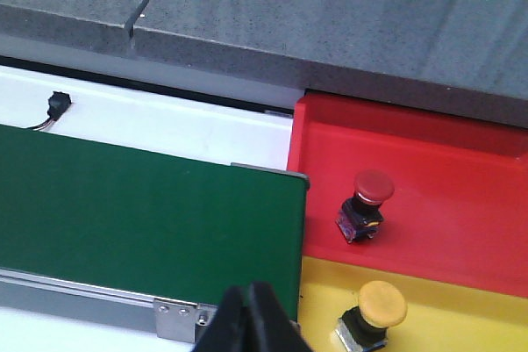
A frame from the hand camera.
Q: Which is the closer of the red tray at (x=454, y=228) and the yellow button at (x=382, y=305) to the gripper's fingertips?
A: The yellow button.
Q: Horizontally, is the red-capped button at (x=374, y=189) to the left or right of the gripper in the frame?
A: Right.
Q: can you tell me if the red-capped button at (x=374, y=189) is down or up from the yellow button at (x=382, y=305) in the picture?
A: Up.
